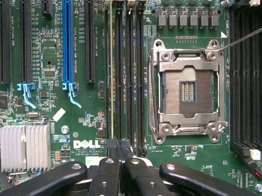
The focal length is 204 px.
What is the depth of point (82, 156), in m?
0.199
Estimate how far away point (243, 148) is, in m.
0.186
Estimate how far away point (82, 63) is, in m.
0.198
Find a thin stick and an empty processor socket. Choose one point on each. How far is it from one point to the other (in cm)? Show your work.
Thin stick: pixel (111, 67), depth: about 17.8 cm
Empty processor socket: pixel (187, 90), depth: about 19.8 cm
Difference in the image plane: about 7.8 cm
Depth difference = 19.8 - 17.8 = 2.0 cm
Straight-line distance = sqrt(difference in the image plane^2 + depth difference^2) = sqrt(7.8^2 + 2.0^2) = 8.1 cm
